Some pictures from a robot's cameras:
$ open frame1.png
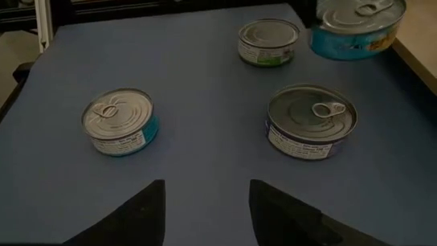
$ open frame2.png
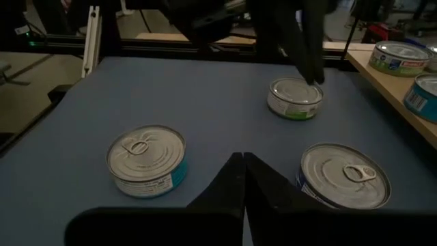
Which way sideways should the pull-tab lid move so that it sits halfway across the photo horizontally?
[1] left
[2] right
1
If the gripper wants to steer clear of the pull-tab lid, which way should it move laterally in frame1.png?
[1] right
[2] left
2
